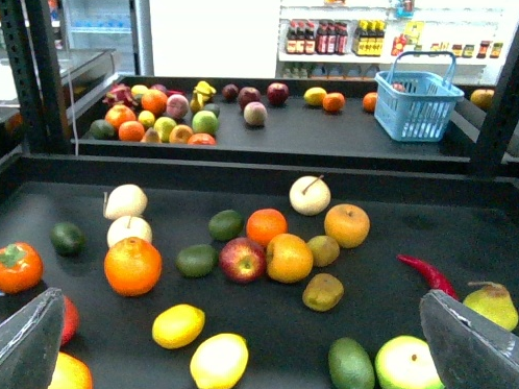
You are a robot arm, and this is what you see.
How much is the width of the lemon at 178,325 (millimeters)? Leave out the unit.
75
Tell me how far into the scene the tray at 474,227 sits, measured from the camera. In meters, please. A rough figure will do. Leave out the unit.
0.89
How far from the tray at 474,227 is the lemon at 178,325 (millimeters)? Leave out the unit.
700
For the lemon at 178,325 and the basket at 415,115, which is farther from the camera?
basket
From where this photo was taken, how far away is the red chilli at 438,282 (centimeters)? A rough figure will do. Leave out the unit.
71
